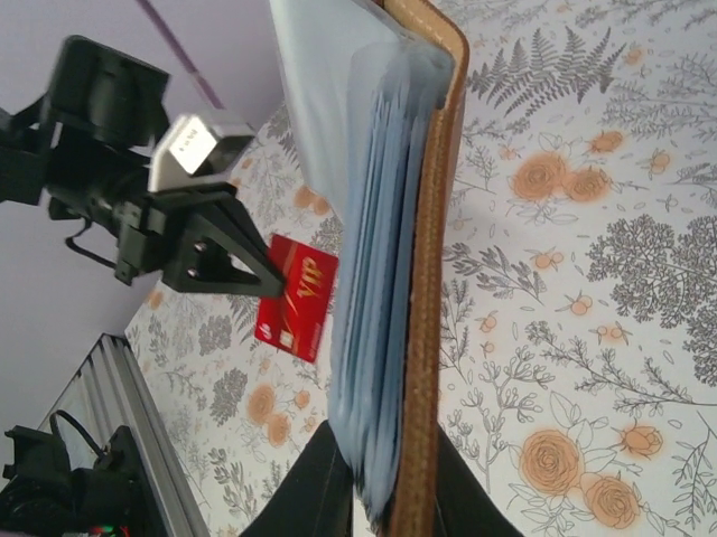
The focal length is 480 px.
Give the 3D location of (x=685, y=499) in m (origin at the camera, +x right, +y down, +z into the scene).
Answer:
(0.177, 0.125, 0.250)

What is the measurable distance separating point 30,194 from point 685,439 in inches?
17.35

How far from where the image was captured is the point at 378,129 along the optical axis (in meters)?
0.086

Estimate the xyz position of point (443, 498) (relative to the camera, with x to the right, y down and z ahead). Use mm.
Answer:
(11, 30, 61)

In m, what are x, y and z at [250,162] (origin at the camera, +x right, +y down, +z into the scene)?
(-0.158, -0.155, 0.713)

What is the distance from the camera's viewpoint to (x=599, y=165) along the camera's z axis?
361 mm

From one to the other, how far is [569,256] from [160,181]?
29.2 centimetres

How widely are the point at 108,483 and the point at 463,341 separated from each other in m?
0.416

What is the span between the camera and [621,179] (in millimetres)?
345

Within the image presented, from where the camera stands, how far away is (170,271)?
0.342 metres

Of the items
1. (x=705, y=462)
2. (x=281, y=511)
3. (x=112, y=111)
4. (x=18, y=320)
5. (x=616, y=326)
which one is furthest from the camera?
(x=18, y=320)

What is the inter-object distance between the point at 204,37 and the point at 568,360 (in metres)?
0.639

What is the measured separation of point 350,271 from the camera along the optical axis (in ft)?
0.263

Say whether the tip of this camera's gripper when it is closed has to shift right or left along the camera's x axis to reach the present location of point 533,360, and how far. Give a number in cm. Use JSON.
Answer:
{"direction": "right", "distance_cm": 11.8}

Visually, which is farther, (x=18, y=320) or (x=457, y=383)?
(x=18, y=320)

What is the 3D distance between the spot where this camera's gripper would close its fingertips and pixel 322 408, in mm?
355

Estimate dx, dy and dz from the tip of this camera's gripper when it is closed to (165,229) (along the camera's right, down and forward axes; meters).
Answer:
(-0.132, -0.060, 0.224)

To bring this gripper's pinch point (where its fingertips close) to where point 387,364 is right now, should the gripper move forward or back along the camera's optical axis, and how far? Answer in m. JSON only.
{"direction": "back", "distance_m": 0.022}

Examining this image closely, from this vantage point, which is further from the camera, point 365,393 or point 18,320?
point 18,320

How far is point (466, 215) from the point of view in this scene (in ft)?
1.385

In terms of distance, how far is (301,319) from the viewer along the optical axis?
1.099ft

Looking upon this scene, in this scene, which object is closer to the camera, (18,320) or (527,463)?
(527,463)

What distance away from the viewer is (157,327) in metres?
0.687

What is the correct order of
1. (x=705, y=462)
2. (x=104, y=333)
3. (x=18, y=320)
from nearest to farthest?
(x=705, y=462), (x=18, y=320), (x=104, y=333)

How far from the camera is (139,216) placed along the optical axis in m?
0.313

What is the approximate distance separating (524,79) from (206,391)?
469 mm
